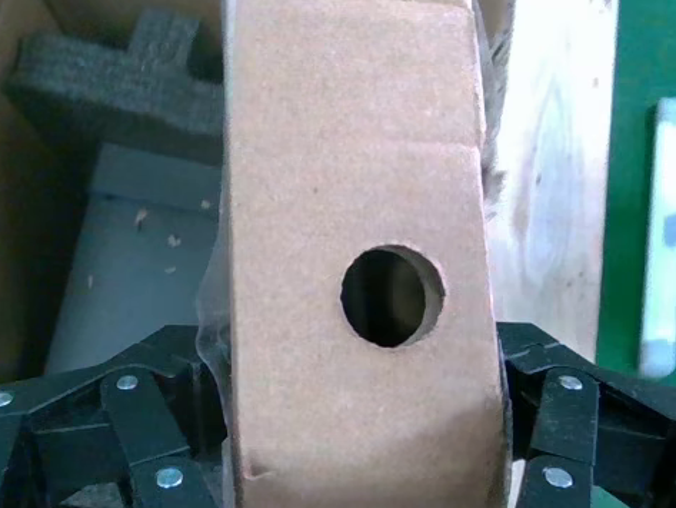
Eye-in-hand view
What is the depth value of point x=106, y=281?
approx. 47.1cm
Estimate how far from the lens point x=59, y=335 is.
approx. 46.3cm
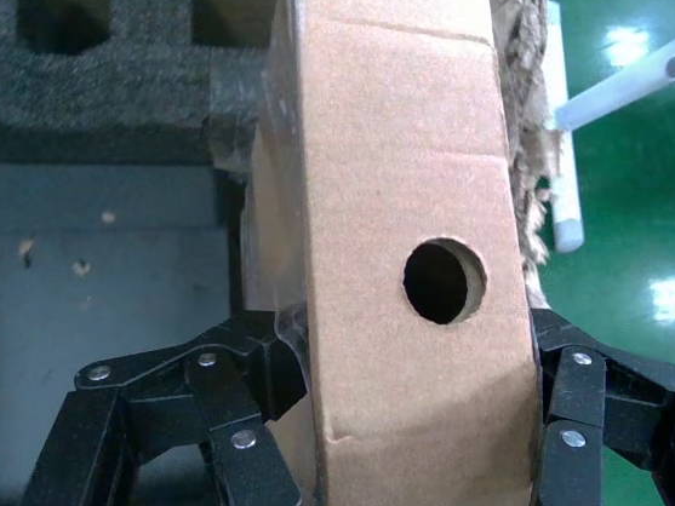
What is the depth value of point x=594, y=214?
approx. 117.7cm
Estimate how far from the lens point x=670, y=118 is.
approx. 124.3cm
